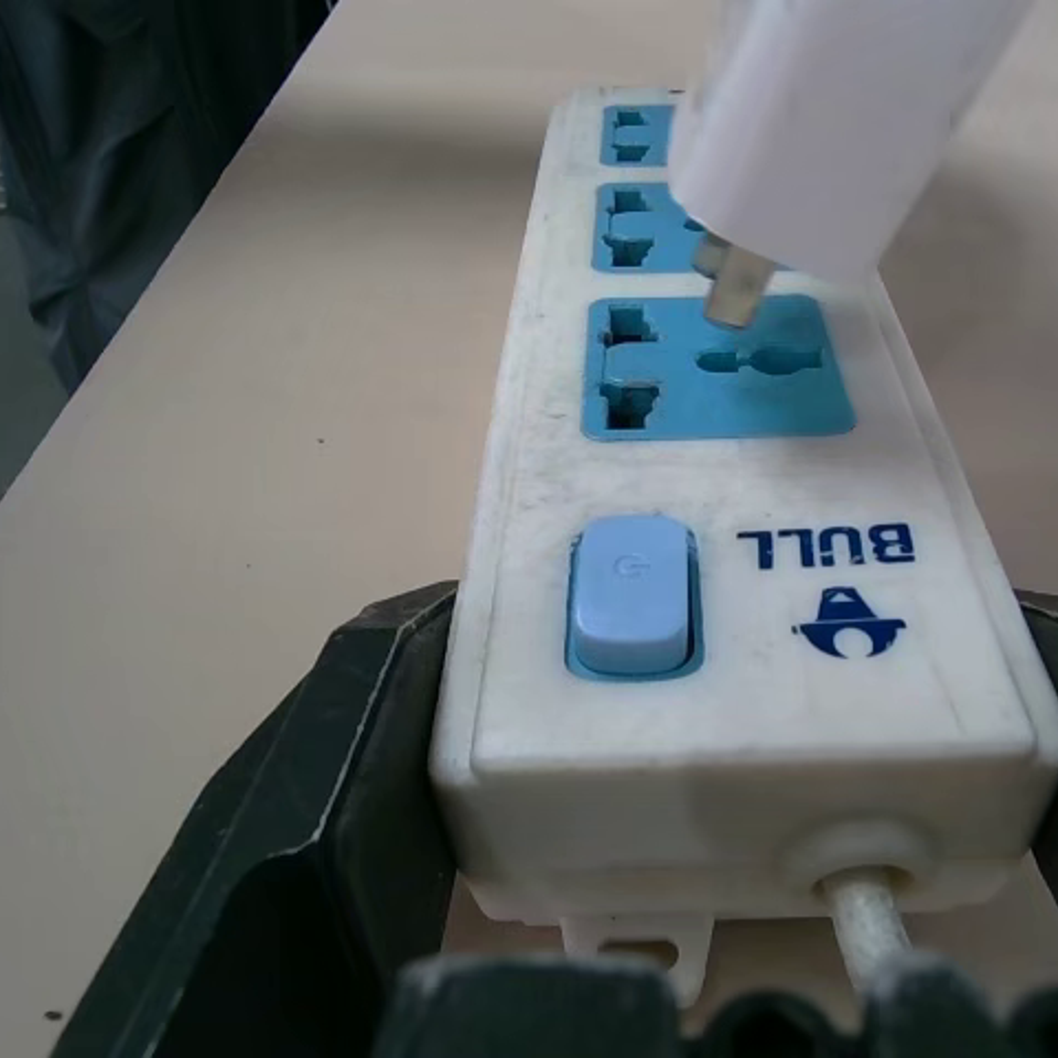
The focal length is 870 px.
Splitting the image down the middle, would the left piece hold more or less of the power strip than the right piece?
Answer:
less
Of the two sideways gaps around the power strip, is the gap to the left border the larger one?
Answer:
yes
